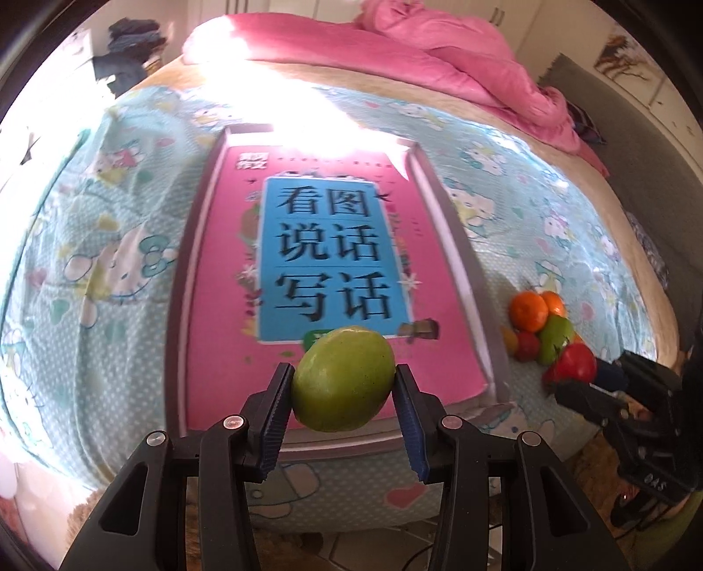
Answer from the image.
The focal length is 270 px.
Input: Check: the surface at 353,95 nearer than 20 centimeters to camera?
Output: no
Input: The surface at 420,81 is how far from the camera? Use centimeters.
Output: 52.6
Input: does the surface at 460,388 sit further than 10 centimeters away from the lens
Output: yes
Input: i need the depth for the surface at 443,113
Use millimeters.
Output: 437
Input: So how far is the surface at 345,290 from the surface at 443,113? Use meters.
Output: 0.490
